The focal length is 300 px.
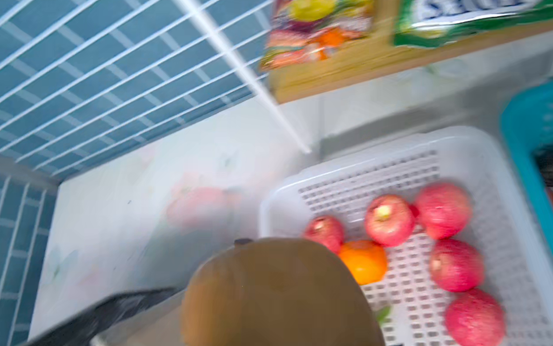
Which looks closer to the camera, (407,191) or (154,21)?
(407,191)

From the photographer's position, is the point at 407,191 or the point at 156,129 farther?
the point at 156,129

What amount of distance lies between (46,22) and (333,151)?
48.3 centimetres

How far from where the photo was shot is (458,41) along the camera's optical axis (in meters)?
0.274

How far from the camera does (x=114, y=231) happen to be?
65.8cm

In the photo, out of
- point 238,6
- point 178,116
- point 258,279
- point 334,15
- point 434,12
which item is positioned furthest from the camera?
point 178,116

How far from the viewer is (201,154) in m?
0.625

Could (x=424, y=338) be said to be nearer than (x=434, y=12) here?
No

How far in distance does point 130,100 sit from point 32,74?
0.158 metres

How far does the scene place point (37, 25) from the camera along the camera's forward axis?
49.9 centimetres

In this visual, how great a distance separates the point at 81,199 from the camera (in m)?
0.762

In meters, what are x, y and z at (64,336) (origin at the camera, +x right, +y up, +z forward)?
(-0.226, -0.164, 0.321)

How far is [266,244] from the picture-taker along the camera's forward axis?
8.7 centimetres

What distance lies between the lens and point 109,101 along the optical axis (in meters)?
0.644

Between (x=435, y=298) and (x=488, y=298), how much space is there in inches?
2.57

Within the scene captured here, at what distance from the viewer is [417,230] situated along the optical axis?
37.3 cm

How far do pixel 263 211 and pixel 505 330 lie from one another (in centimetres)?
27.7

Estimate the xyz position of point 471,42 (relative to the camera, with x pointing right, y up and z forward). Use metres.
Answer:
(0.176, 0.109, 0.269)

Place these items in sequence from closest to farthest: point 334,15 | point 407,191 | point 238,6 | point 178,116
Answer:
point 334,15 → point 407,191 → point 238,6 → point 178,116

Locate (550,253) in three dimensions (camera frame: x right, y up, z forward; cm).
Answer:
(22.9, -6.3, 23.6)

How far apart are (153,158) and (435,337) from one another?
62.0 centimetres

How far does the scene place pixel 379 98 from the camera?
0.482m

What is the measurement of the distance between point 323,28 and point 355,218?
9.04 inches
